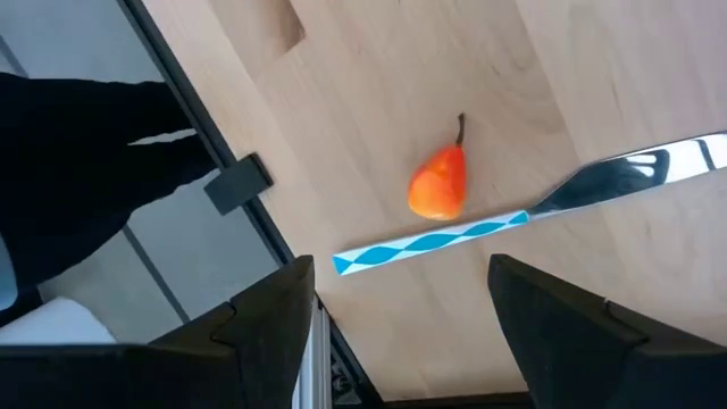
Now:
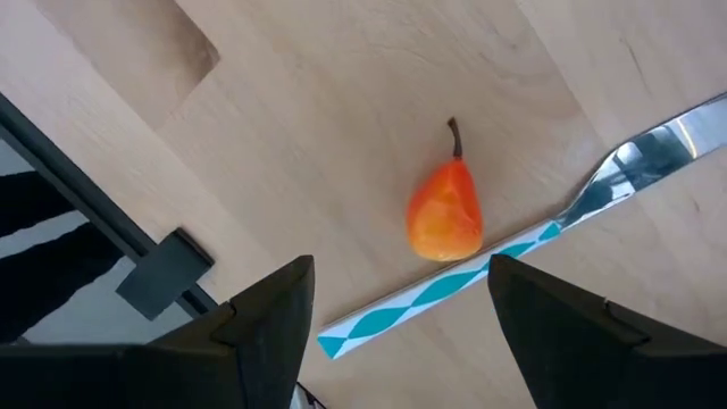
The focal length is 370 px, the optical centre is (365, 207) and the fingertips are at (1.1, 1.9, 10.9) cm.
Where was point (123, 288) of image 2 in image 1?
[209, 187]
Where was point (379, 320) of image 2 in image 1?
[379, 255]
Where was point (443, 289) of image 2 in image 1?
[430, 242]
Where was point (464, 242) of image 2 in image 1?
[448, 209]
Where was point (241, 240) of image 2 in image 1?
[295, 172]
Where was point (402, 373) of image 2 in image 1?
[389, 301]
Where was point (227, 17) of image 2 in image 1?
[316, 8]
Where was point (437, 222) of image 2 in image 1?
[431, 189]
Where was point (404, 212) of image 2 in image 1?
[410, 176]
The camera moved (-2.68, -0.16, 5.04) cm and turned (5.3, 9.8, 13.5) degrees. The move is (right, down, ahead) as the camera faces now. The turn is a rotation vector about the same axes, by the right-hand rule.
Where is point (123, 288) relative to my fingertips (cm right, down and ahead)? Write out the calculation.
In image 1: (209, 187)
Lens distortion: small
Without the rotation = (209, 187) rotated by (-5.3, -9.8, -13.5) degrees = (131, 269)
Shift in y = 269 - 288 = -19 px
Pixels from centre = 269 - 207 = 62 px
Depth = (focal length · move down - pixels from centre · move ahead) / shift = (370 · (-0.16) - 62 · 5.04) / (-19) = (-59.2 - 312.48) / (-19) = -371.68 / (-19) = 19.6 cm
Right of the camera = (x - centre x) · depth / focal length = (123 - 365) · 19.6 / 370 = -12.8 cm
Down from the camera = (y - centre y) · depth / focal length = (288 - 207) · 19.6 / 370 = 4.3 cm
From the fingertips = (right, down, depth) - fingertips = (-12.8, 4.3, 19.6) - (1.1, 1.9, 10.9) = (-13.9, 2.4, 8.7) cm
Between the fingers? no
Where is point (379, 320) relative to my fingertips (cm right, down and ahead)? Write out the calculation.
In image 1: (379, 255)
Lens distortion: small
Without the rotation = (379, 255) rotated by (-5.3, -9.8, -13.5) degrees = (331, 293)
Shift in x = 331 - 379 = -48 px
Pixels from centre = 331 - 365 = -34 px
Depth = (focal length · move right - pixels from centre · move ahead) / shift = (370 · (-2.68) - (-34) · 5.04) / (-48) = (-991.6 - (-171.36)) / (-48) = -820.24 / (-48) = 17.1 cm
Right of the camera = (x - centre x) · depth / focal length = (379 - 365) · 17.1 / 370 = 0.6 cm
Down from the camera = (y - centre y) · depth / focal length = (320 - 207) · 17.1 / 370 = 5.2 cm
From the fingertips = (right, down, depth) - fingertips = (0.6, 5.2, 17.1) - (1.1, 1.9, 10.9) = (-0.5, 3.3, 6.2) cm
Between the fingers? no
